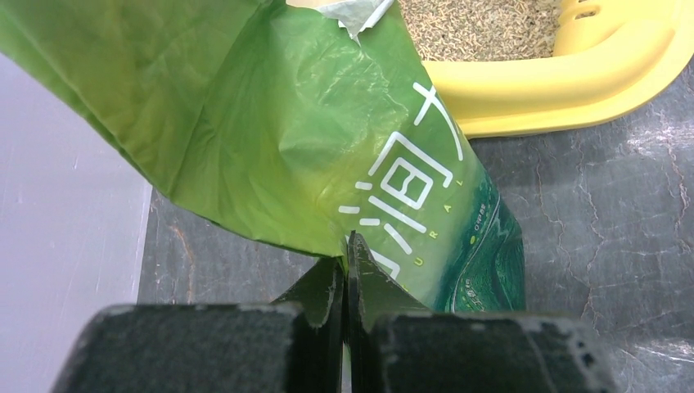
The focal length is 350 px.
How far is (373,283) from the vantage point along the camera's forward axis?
0.303 feet

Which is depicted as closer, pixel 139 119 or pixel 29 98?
pixel 139 119

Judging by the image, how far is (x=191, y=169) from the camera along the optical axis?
4.75 inches

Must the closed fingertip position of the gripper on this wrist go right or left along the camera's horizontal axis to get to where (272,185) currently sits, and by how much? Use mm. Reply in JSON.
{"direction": "left", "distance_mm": 29}

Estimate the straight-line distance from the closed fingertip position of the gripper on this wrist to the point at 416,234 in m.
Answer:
0.03

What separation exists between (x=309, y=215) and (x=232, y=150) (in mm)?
38

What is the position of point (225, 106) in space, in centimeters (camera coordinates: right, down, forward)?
(-4.6, -3.3, 12.9)

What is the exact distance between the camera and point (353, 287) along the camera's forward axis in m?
0.09

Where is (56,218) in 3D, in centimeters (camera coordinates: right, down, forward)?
(-39.0, 2.7, 46.0)

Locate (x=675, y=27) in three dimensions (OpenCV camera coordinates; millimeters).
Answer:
(186, -98, 203)

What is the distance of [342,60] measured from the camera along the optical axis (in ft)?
0.47

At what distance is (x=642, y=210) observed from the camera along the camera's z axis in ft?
0.89

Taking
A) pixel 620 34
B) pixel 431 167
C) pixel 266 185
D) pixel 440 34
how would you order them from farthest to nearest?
1. pixel 440 34
2. pixel 620 34
3. pixel 431 167
4. pixel 266 185

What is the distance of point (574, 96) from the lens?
0.22 m

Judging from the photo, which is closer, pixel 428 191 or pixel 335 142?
pixel 335 142

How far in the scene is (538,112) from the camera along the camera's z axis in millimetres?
233

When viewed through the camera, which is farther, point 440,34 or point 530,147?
point 440,34

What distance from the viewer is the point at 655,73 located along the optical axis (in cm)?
20.9

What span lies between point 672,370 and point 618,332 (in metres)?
0.04

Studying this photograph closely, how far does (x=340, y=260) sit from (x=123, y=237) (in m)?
0.55

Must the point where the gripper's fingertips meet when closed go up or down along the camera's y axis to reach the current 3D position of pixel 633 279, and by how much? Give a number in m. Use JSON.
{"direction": "down", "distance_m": 0.044}

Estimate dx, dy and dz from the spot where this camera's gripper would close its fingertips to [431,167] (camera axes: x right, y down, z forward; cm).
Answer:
(3.8, -3.2, 1.1)

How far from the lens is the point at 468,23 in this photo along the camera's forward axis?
0.35m

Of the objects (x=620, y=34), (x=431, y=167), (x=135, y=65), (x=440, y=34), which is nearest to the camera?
(x=135, y=65)

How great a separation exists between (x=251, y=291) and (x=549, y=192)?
344mm

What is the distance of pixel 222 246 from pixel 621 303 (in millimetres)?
430

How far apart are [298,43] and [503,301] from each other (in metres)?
0.18
